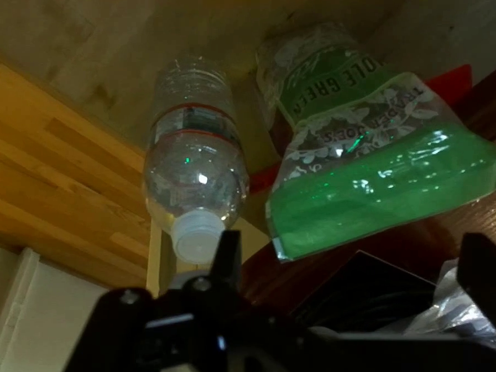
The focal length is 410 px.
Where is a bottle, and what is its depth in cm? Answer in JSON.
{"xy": [196, 177], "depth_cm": 22.0}
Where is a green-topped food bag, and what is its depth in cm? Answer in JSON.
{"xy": [387, 164], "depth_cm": 20.4}
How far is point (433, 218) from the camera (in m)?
0.297
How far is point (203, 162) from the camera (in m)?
0.222
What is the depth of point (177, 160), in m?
0.223
